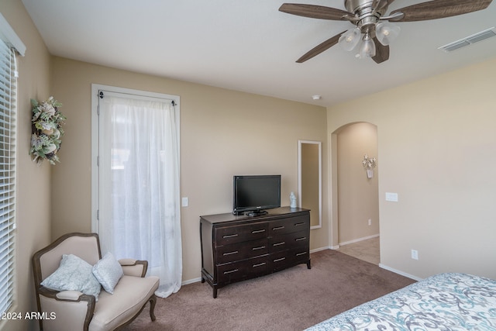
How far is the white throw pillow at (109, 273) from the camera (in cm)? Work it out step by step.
Endpoints: (93, 265), (114, 290)
True span ≈ 29.1 cm
Apparent span = sqrt((114 - 93)^2 + (290 - 265)^2) = 33 px
Focal length ≈ 240 px
Depth = focal length * true span / apparent span = 240 * 29.1 / 33 = 211.6 cm
